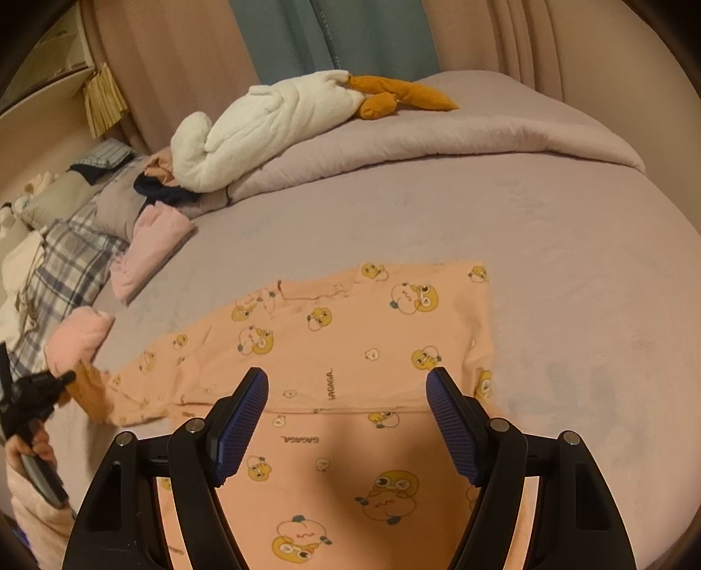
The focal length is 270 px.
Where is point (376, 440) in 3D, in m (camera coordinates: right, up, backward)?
(0.021, -0.112, -0.194)

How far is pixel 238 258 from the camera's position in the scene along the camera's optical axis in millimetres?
427

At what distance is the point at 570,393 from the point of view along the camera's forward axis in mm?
163

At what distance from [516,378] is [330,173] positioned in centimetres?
50.9

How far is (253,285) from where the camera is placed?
14.44 inches

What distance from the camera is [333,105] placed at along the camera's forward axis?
0.551 m

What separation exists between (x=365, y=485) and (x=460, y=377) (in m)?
0.117

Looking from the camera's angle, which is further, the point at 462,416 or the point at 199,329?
the point at 199,329

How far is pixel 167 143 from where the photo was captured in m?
1.078

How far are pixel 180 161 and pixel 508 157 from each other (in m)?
0.725

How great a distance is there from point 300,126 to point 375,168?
0.712ft

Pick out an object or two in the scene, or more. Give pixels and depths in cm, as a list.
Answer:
- grey-lilac bed [569,245]: 25.8 cm
- white plush goose [272,127]: 49.3 cm
- rolled duvet [438,140]: 44.4 cm

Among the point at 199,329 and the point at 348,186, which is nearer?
the point at 199,329

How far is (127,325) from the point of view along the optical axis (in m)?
0.411

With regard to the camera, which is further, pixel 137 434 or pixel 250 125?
pixel 250 125

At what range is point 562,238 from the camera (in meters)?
0.268

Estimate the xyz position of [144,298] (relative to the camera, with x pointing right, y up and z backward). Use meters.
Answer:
(-0.441, 0.005, -0.454)

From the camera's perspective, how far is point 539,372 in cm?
18.7
